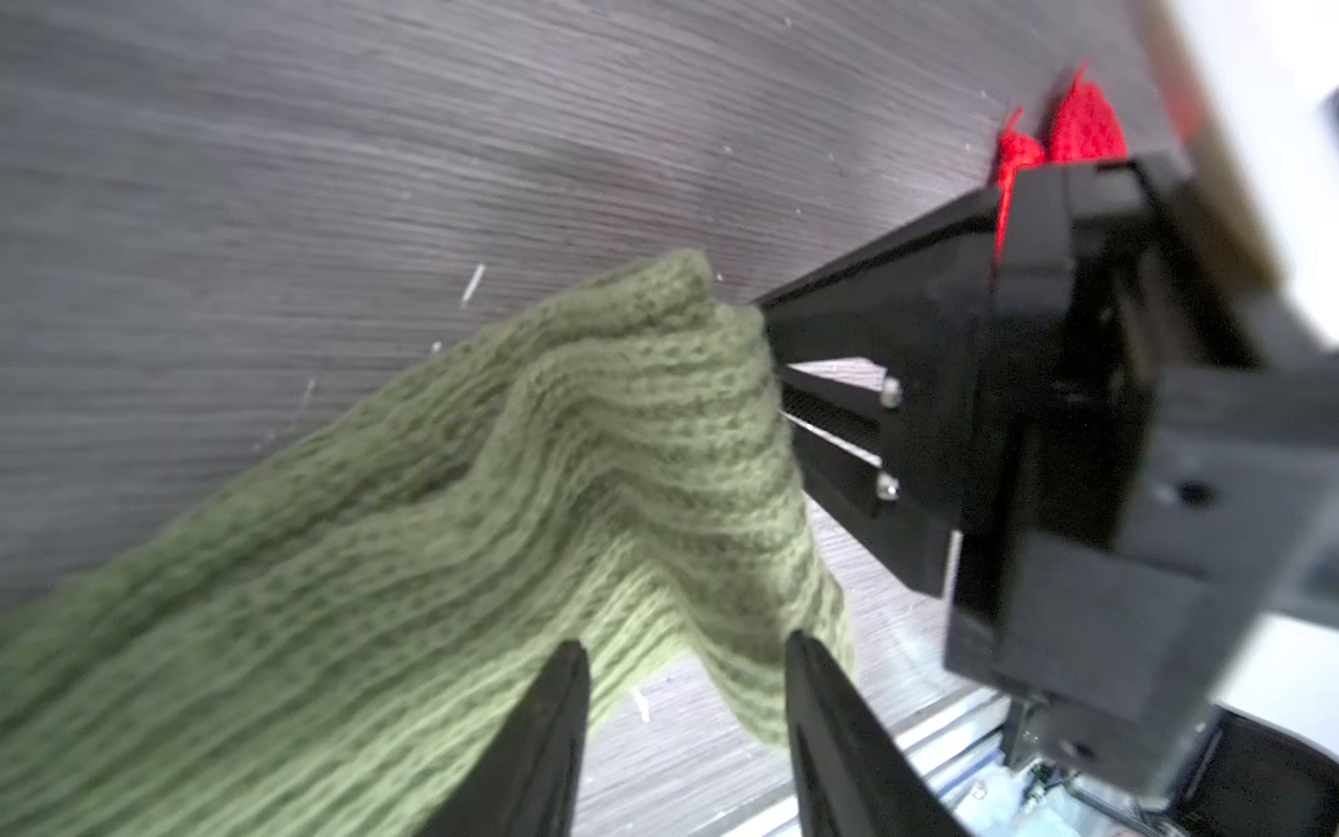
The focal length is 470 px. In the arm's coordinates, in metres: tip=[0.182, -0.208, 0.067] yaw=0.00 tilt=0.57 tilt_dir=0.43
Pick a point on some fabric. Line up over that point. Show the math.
Fabric: pixel (276, 678)
Where the gripper would land: (615, 586)
Offset right in the image: about -0.070 m
Offset up in the image: about 0.001 m
Image right, in the arm's axes = (cos(yaw), sin(yaw)) = (cos(0.00), sin(0.00)) = (1.000, 0.000)
Image up, in the arm's axes = (-sin(yaw), cos(yaw)) = (0.000, 1.000)
Move = offset right * image right + offset up * image up = -0.070 * (1.000, 0.000) + 0.001 * (0.000, 1.000) = (-0.070, 0.001) m
Target = tip + move = (0.182, -0.208) + (-0.070, 0.001) = (0.112, -0.207) m
Distance to move = sqrt((-0.070)^2 + 0.001^2) = 0.070 m
Lined up before the move (within 0.02 m)? 0.070 >= 0.02, so no
